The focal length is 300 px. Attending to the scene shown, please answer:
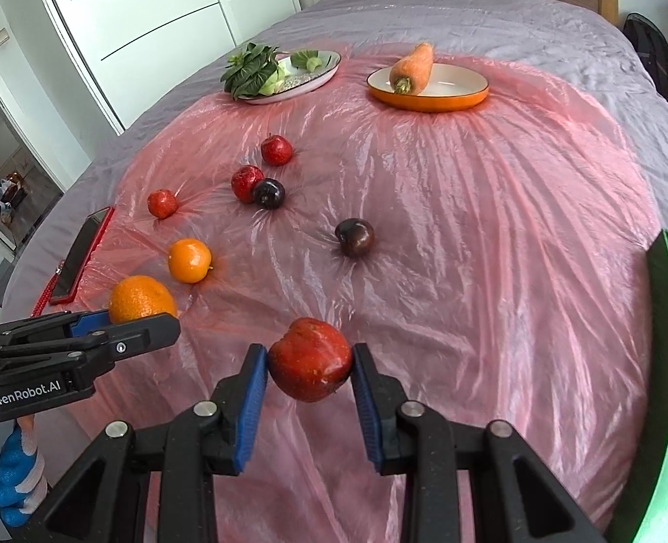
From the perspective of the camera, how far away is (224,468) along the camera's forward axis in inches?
2.49

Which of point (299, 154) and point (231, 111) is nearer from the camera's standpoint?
point (299, 154)

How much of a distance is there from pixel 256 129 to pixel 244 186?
0.402ft

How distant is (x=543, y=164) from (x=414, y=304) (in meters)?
0.195

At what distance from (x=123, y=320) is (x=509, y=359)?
22.1 centimetres

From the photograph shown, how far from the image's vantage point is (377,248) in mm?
210

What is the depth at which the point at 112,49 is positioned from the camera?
0.601m

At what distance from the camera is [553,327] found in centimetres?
14.6

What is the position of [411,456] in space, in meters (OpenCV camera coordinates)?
(0.021, 0.048, 0.066)

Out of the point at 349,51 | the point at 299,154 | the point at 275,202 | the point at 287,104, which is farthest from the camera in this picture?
the point at 349,51

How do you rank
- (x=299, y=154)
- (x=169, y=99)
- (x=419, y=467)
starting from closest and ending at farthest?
(x=419, y=467)
(x=299, y=154)
(x=169, y=99)

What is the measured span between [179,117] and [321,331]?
447mm

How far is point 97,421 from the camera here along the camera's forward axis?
0.547 feet

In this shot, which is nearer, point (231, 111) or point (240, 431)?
point (240, 431)

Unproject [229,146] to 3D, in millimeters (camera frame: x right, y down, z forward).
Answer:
(-123, -152, 327)

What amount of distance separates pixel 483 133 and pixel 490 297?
19.0cm

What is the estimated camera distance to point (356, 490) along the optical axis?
127mm

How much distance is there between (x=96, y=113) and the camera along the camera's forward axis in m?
0.705

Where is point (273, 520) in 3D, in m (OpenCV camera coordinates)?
(-0.030, 0.136, 0.121)

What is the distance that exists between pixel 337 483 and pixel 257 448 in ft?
0.164

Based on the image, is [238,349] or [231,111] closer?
[238,349]

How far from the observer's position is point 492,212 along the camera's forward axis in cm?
19.9

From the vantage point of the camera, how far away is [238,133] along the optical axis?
0.340 m
